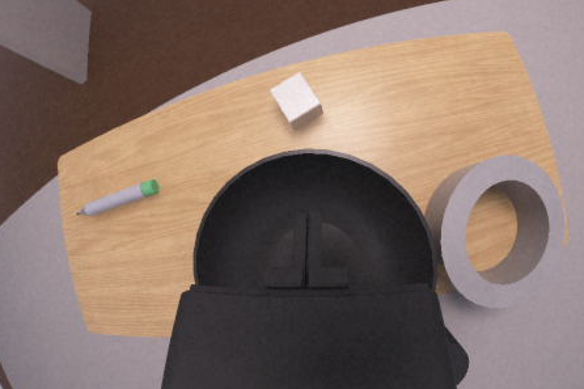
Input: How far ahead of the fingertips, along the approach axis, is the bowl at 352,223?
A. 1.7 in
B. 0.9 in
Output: A
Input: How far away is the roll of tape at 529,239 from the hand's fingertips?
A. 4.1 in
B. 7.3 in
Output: B
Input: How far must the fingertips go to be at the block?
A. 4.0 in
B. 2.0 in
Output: A
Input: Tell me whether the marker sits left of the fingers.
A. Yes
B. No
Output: A
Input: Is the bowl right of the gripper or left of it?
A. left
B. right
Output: B
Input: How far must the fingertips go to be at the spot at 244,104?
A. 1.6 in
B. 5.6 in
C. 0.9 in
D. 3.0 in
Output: B
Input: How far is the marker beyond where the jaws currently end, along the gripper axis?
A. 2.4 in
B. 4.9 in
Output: A
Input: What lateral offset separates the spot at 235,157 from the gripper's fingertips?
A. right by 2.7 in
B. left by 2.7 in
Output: B
